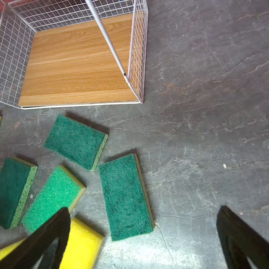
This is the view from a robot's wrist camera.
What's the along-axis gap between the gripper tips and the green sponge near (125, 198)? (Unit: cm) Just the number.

11.2

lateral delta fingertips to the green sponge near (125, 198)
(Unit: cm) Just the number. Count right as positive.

-2.3

